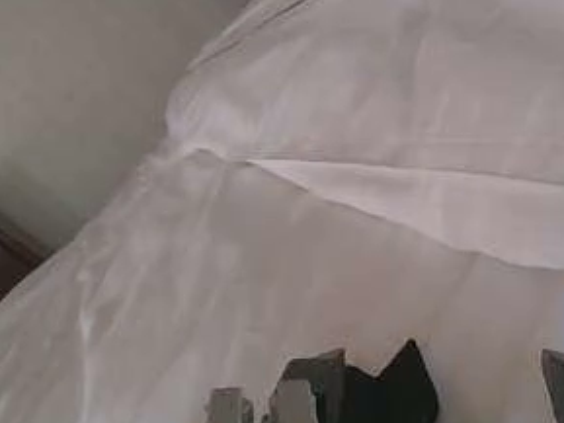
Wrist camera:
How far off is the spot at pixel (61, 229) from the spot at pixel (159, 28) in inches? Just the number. 38.5
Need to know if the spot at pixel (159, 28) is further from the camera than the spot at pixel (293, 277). Yes.
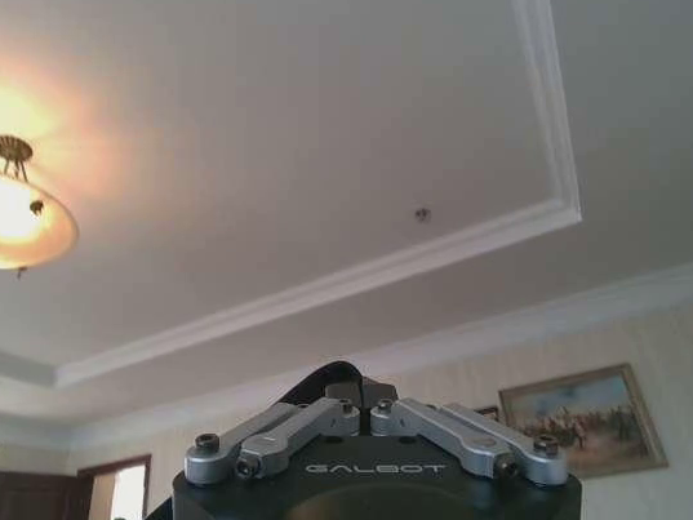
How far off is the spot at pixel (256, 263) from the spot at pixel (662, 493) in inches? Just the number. 95.9
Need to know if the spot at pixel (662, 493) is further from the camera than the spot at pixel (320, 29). Yes.
